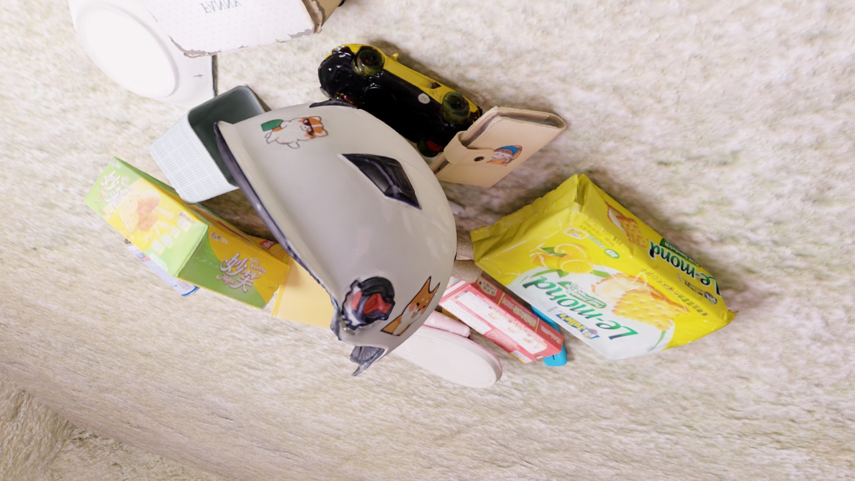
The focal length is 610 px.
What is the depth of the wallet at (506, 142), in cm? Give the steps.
Endpoints: (447, 182), (539, 111)
True size ≈ 10.7 cm
Apparent size = sqrt((539 - 447)^2 + (182 - 111)^2) = 116 px
Depth = focal length * true size / apparent size = 610 * 10.7 / 116 = 56.3 cm
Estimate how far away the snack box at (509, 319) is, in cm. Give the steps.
Endpoints: (450, 279), (559, 353)
True size ≈ 17.0 cm
Apparent size = sqrt((559 - 450)^2 + (353 - 279)^2) = 132 px
Depth = focal length * true size / apparent size = 610 * 17.0 / 132 = 78.6 cm
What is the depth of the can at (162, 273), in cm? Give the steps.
Endpoints: (124, 242), (196, 291)
True size ≈ 14.2 cm
Apparent size = sqrt((196 - 124)^2 + (291 - 242)^2) = 87 px
Depth = focal length * true size / apparent size = 610 * 14.2 / 87 = 99.6 cm
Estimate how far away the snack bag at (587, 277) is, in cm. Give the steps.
Endpoints: (471, 234), (733, 318)
True size ≈ 28.7 cm
Apparent size = sqrt((733 - 471)^2 + (318 - 234)^2) = 275 px
Depth = focal length * true size / apparent size = 610 * 28.7 / 275 = 63.7 cm
